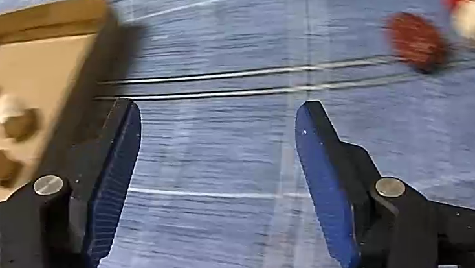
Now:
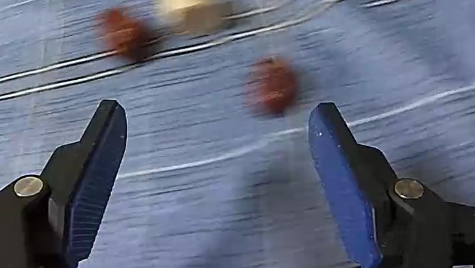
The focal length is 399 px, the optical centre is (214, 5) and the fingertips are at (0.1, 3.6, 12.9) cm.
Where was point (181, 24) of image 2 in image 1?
out of view
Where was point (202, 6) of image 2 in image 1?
out of view
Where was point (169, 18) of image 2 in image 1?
[469, 32]
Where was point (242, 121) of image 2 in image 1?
out of view
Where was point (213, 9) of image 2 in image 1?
out of view
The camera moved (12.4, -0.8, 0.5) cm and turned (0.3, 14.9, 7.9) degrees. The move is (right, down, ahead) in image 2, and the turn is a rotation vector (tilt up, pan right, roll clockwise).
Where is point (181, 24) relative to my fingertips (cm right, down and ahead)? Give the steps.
In image 1: out of view, so can't triangulate
Depth by eye ≈ 23.1 cm
Right of the camera = (x - centre x) * depth / focal length = (181 - 214) * 23.1 / 399 = -1.9 cm
Down from the camera = (y - centre y) * depth / focal length = (24 - 5) * 23.1 / 399 = 1.1 cm
Offset = (right, down, depth) - fingertips = (-1.9, 1.1, 23.1) - (0.1, 3.6, 12.9) = (-2.0, -2.5, 10.2) cm
Between the fingers? no
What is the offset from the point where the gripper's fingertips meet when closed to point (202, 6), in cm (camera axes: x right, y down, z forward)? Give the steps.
In image 1: out of view, so can't triangulate
Depth by eye ≈ 22.3 cm
Right of the camera = (x - centre x) * depth / focal length = (202 - 214) * 22.3 / 399 = -0.7 cm
Down from the camera = (y - centre y) * depth / focal length = (6 - 5) * 22.3 / 399 = 0.1 cm
Offset = (right, down, depth) - fingertips = (-0.7, 0.1, 22.3) - (0.1, 3.6, 12.9) = (-0.8, -3.5, 9.4) cm
Between the fingers? no
